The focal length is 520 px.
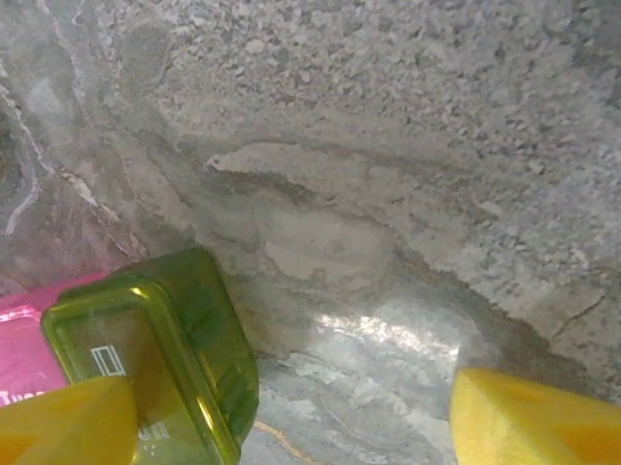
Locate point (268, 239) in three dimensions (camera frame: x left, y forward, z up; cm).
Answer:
(0.8, 10.2, -0.1)

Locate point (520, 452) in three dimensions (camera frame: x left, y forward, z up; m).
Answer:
(-0.027, 0.071, -0.029)

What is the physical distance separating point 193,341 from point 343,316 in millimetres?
29

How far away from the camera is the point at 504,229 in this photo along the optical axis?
0.086 metres

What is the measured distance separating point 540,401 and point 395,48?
5.8 centimetres

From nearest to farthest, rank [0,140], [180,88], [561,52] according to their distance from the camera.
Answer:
[561,52] → [180,88] → [0,140]

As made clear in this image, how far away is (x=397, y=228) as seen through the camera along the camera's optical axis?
0.092 meters

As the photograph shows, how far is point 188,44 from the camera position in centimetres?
9.3

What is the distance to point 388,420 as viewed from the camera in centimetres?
10.7

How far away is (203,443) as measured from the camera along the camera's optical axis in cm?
9.6

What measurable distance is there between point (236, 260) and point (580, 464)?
0.219 ft

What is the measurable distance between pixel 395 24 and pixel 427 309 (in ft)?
0.163

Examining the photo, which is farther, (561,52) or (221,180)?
(221,180)

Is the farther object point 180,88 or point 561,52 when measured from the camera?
point 180,88

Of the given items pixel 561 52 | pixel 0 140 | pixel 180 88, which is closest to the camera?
pixel 561 52

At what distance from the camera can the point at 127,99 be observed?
10.2 cm

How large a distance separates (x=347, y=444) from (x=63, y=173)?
0.086 meters

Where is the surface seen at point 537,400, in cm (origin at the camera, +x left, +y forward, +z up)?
(-3.4, 8.0, -2.5)

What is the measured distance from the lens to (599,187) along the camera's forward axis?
80mm

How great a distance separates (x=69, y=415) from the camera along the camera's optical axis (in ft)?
0.246

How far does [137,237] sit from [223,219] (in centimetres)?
2.3

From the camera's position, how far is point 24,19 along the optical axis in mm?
103
